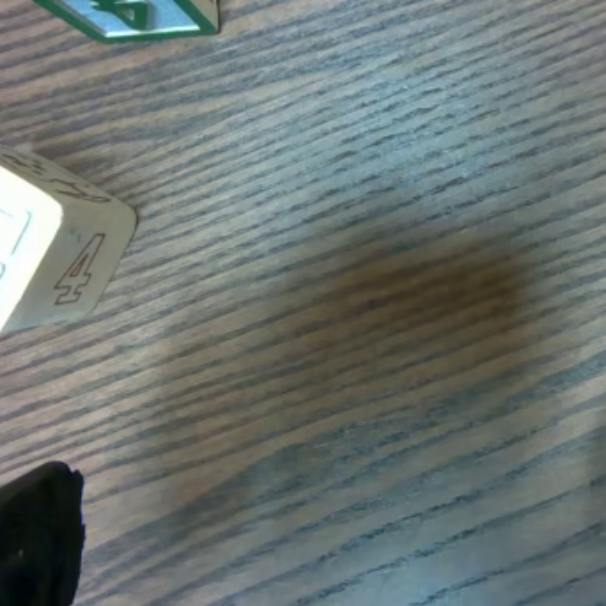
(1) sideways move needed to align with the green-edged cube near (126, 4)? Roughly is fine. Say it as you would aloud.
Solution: two inches to the left
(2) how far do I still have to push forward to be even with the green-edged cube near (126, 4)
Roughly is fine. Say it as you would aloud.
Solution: two inches
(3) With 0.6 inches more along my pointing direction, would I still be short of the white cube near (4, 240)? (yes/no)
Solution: yes
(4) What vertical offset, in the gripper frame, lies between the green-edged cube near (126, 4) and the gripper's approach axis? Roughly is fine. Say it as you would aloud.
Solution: three inches up
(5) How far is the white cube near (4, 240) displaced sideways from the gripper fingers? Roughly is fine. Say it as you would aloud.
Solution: three inches to the left
